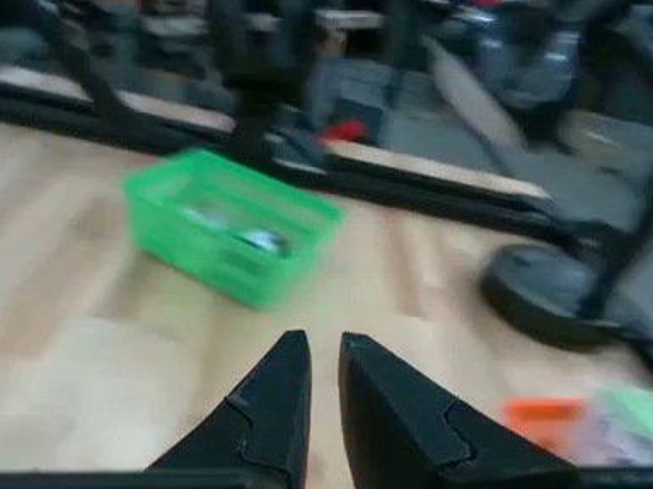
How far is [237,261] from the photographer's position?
38.7 cm

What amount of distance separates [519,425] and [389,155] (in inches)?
19.95

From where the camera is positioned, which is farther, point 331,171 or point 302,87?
point 331,171

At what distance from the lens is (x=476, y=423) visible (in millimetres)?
68

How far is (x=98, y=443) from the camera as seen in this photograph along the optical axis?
0.915ft

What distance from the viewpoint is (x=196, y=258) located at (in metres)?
0.402

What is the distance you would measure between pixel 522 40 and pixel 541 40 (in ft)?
0.042

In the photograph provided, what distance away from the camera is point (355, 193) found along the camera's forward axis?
0.619 metres

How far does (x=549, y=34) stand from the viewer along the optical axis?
16.47 inches

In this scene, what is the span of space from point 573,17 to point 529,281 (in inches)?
8.33

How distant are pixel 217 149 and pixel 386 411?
1.859 feet

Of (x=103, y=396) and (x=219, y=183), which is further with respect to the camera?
(x=219, y=183)

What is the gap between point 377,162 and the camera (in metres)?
0.726

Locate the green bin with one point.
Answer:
[231,225]

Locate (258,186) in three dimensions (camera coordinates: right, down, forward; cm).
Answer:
(-5.9, -5.0, 47.6)

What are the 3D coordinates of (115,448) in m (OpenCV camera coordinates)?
(-0.111, 0.107, 0.278)

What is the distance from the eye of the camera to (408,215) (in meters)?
0.617

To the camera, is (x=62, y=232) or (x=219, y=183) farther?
(x=219, y=183)
